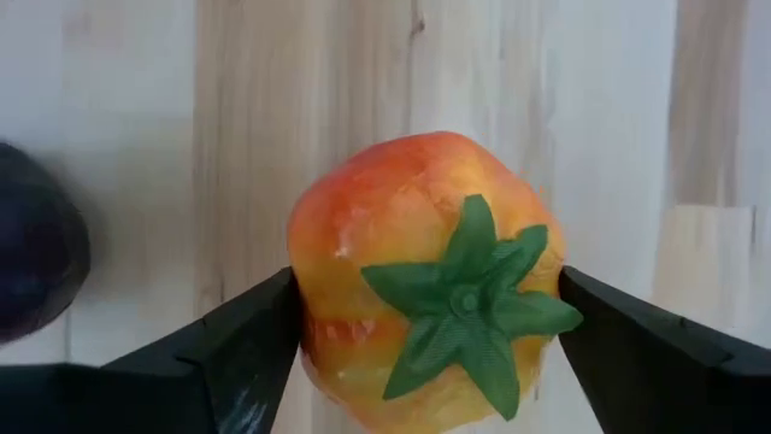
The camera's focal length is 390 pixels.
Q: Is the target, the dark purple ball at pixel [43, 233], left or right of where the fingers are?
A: Left
